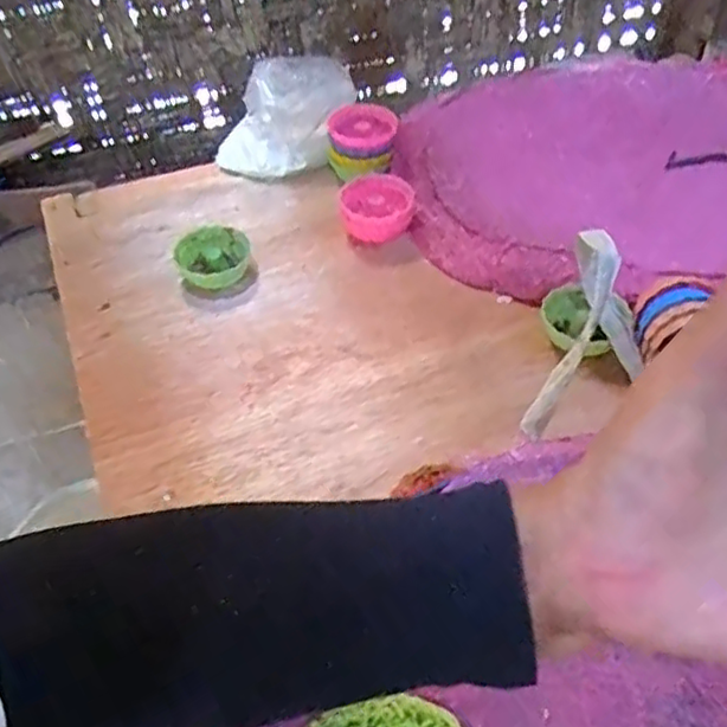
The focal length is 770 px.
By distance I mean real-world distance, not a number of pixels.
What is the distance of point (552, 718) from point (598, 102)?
602 mm

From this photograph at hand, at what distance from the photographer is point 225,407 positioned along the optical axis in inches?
21.04

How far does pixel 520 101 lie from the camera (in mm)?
749

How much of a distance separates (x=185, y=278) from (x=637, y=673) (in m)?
0.432

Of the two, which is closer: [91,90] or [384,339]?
[384,339]

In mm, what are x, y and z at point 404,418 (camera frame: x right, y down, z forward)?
(28, 37, 521)

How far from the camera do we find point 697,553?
0.751 ft

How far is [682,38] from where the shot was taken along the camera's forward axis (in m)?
1.067

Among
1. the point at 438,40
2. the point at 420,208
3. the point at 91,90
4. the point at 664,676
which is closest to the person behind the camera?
the point at 664,676

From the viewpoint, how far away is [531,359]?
0.556 m

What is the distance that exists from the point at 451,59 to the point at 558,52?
0.151 meters

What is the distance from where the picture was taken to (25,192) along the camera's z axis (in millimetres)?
876

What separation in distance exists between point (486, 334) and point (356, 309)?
10.1cm

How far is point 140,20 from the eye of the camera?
2.923 feet

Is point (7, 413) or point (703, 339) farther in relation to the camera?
point (7, 413)

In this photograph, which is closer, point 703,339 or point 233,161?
point 703,339

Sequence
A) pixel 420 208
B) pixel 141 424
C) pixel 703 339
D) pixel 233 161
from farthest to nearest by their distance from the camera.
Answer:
pixel 233 161, pixel 420 208, pixel 141 424, pixel 703 339

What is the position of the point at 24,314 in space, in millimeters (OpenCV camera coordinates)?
(-418, -61, 944)

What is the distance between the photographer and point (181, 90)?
920 mm

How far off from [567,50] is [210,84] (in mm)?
478

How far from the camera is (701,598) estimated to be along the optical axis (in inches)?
8.95

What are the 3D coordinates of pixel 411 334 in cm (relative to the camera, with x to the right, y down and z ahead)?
(3.6, -2.2, 57.7)

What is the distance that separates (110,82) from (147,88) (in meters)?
0.048
